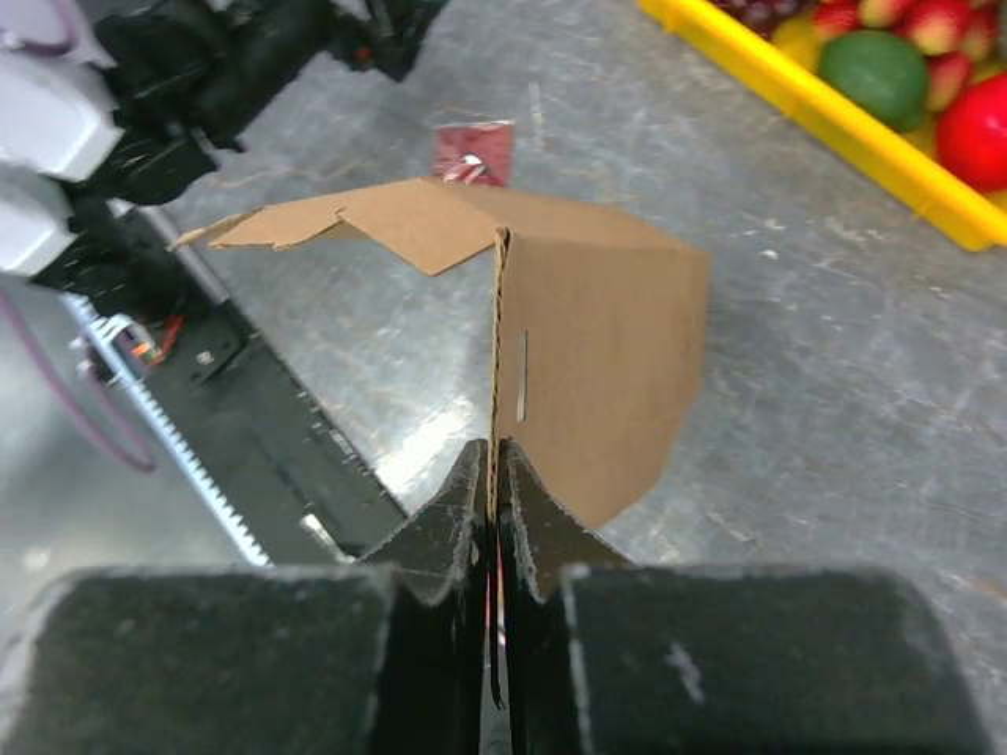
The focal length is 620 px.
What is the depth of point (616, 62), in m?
0.530
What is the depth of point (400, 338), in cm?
52.9
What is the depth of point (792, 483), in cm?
44.7
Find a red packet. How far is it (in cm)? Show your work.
Position in the image: (474, 153)
Endpoints: (436, 147), (510, 154)
Size in pixels = sqrt((510 - 436)^2 + (154 - 147)^2) = 74 px
Real size ≈ 6.8 cm
Distance from the camera = focal length * real size / size in pixels = 620 * 6.8 / 74 = 57.0 cm
